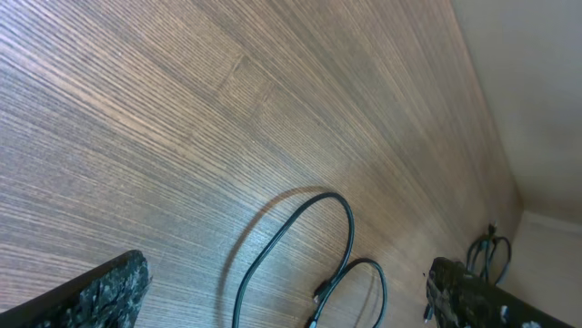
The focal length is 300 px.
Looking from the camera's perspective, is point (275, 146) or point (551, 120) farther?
point (551, 120)

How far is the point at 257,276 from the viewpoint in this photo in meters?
0.28

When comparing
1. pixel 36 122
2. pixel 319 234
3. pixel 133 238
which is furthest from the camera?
pixel 319 234

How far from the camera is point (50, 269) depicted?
0.18 m

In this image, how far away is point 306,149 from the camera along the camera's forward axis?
294 mm

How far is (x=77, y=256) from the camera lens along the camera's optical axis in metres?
0.19

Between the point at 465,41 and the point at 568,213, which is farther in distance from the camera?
the point at 568,213

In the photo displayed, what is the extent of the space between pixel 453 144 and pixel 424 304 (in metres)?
0.29

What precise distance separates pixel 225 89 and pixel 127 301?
17.6 cm

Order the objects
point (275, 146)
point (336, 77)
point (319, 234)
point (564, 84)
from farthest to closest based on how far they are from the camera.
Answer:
point (564, 84), point (319, 234), point (336, 77), point (275, 146)

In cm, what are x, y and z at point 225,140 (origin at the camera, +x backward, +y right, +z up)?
(-23.7, -5.4, 1.9)

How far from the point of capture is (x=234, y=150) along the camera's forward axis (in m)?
0.24

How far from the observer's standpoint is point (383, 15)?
0.33 m

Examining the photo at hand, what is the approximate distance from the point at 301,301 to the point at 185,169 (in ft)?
0.66

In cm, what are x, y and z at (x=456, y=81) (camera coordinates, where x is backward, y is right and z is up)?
(-46.7, 26.2, 13.3)

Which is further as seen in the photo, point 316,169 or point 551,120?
point 551,120

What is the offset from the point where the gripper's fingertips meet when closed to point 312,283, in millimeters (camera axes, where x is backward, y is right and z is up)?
(-235, 24, -99)

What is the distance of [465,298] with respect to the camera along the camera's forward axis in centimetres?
7.6

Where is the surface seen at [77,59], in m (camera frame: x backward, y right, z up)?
(-0.171, -0.126, 0.062)

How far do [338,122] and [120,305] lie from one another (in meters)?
0.27

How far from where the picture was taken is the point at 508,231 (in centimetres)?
79.7

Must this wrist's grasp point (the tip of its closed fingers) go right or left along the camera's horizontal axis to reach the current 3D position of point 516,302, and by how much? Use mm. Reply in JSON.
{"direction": "right", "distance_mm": 51}

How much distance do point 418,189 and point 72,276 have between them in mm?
423

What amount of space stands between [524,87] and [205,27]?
0.53 meters

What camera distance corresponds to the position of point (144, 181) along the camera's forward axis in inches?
8.03

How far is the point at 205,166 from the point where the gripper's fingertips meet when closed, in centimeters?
15.4

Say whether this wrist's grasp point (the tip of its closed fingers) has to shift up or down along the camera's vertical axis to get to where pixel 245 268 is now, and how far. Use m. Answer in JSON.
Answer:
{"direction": "down", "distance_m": 0.061}
